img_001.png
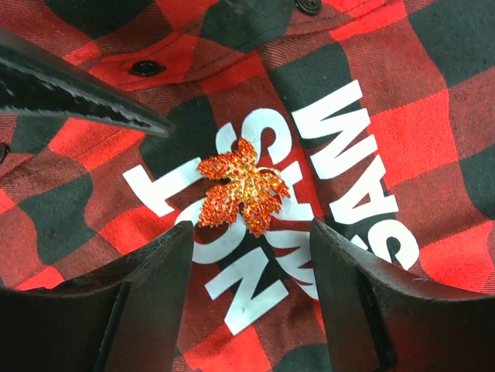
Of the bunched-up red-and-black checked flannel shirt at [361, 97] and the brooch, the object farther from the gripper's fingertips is the bunched-up red-and-black checked flannel shirt.
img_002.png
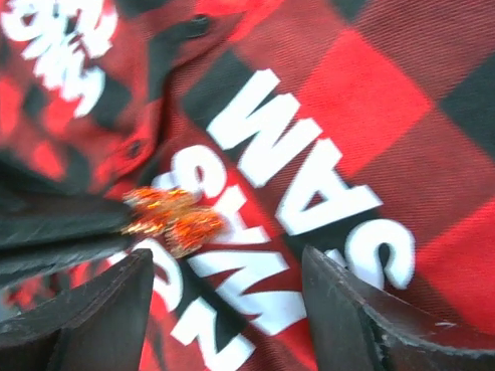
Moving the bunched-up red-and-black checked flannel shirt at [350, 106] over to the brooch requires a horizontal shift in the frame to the left.
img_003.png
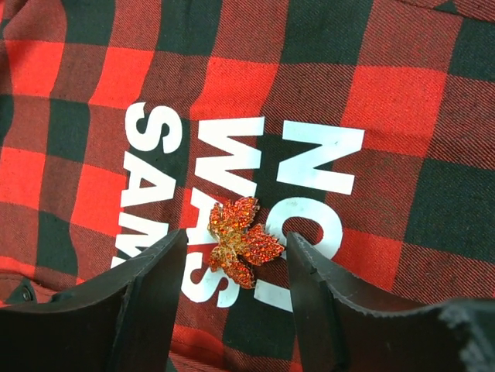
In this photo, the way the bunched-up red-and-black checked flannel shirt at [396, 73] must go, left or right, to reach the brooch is left.
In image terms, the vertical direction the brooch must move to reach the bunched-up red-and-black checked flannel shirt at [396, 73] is up.
